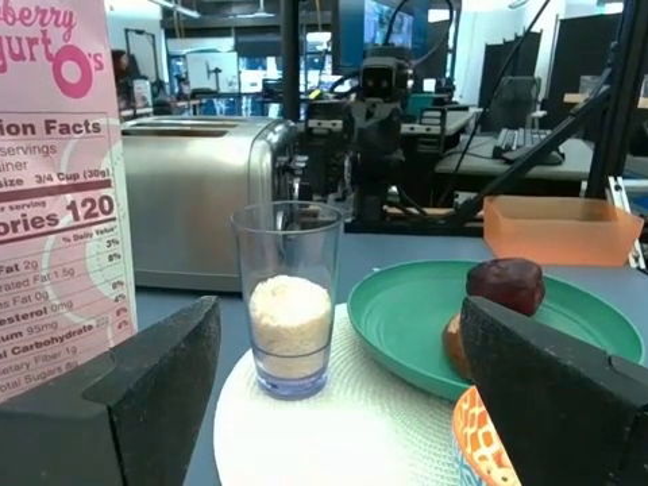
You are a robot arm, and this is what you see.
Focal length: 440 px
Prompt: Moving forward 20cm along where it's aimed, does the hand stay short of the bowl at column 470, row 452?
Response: no

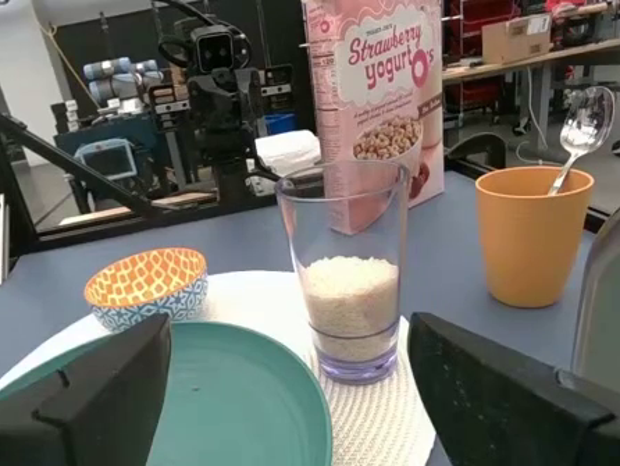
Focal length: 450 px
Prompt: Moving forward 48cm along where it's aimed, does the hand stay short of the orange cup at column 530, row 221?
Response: no

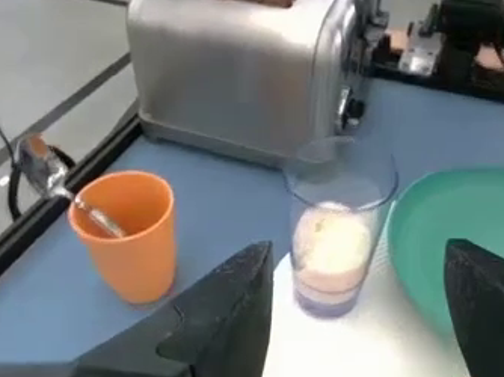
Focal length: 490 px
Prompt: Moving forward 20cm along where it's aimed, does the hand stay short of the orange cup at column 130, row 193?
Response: yes

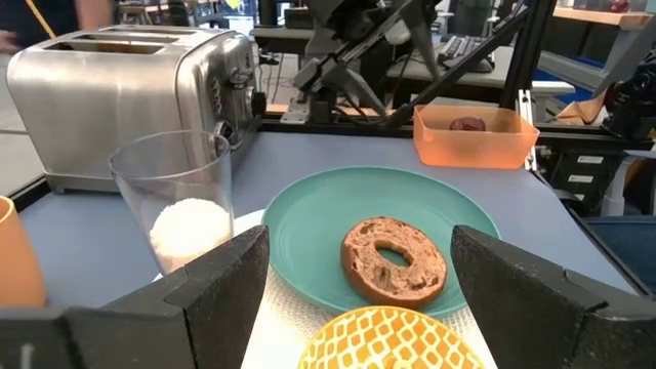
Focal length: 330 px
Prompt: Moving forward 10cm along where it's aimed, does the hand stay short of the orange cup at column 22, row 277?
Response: yes

